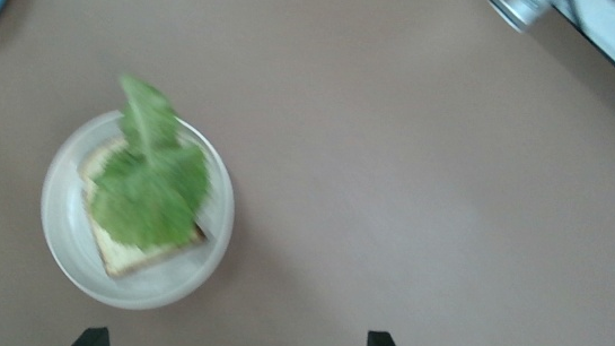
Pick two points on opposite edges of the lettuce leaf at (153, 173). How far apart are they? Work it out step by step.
Real size ≈ 13.9 cm
Edge pixels: (133, 244), (172, 108)
Size in pixels = √((172 − 133)² + (244 − 108)²) = 141 px
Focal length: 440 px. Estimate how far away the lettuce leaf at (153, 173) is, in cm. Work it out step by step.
Distance = focal length × real size ÷ size in pixels = 440 × 13.9 ÷ 141 = 43.4 cm
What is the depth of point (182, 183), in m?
0.441
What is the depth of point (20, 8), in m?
0.502
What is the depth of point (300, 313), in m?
0.442
